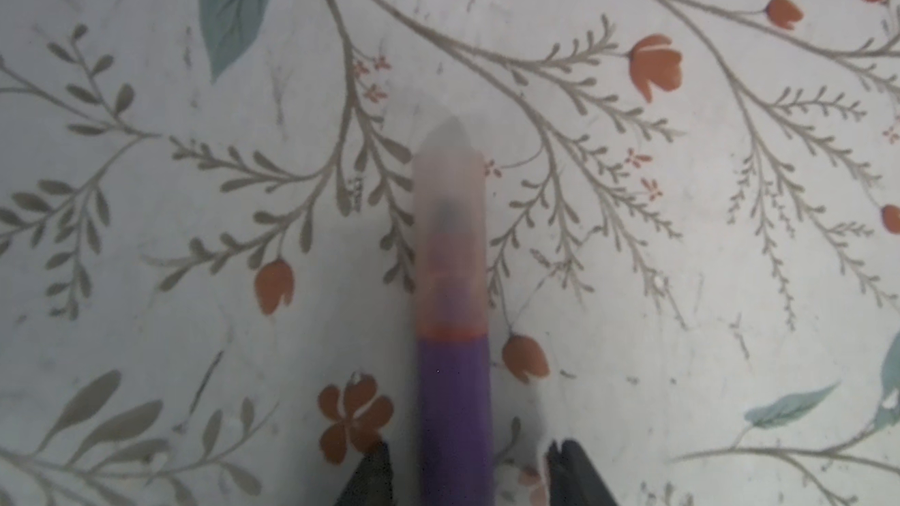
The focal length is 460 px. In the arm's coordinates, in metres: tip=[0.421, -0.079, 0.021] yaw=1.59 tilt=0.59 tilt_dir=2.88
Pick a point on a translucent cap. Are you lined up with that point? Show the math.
Translucent cap: pixel (448, 235)
Spot straight below the gripper: (467, 472)
Offset right in the image ≈ -0.003 m
Offset up in the image ≈ 0.045 m
Image right, in the arm's axes = (cos(yaw), sin(yaw)) = (cos(1.59), sin(1.59)) = (-0.019, 1.000)
Image up, in the arm's axes = (-sin(yaw), cos(yaw)) = (-1.000, -0.019)
Move = offset right · image right + offset up · image up = -0.003 · (-0.019, 1.000) + 0.045 · (-1.000, -0.019) = (-0.045, -0.004) m
Goal = tip + move = (0.421, -0.079) + (-0.045, -0.004) = (0.376, -0.083) m
Distance to move = √((-0.045)² + (-0.004)²) = 0.045 m
Lined up (within 0.02 m)? 0.045 ≥ 0.02, so no
